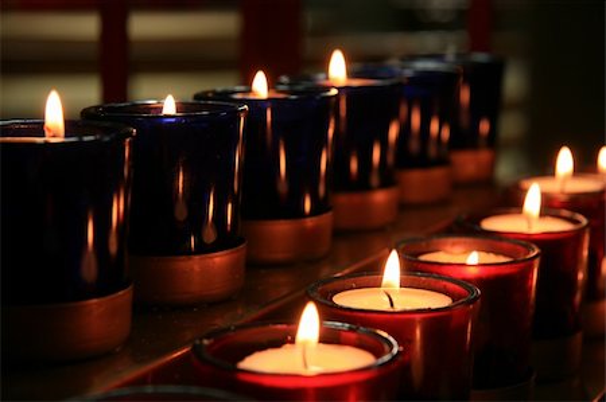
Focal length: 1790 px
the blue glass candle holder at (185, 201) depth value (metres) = 0.596
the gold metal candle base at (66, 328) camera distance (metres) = 0.539
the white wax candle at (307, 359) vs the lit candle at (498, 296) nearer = white wax candle
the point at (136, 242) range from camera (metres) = 0.599
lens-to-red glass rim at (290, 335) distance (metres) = 0.548
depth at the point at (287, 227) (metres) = 0.663
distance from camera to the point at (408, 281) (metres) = 0.610
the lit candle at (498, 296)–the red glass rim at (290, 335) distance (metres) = 0.110
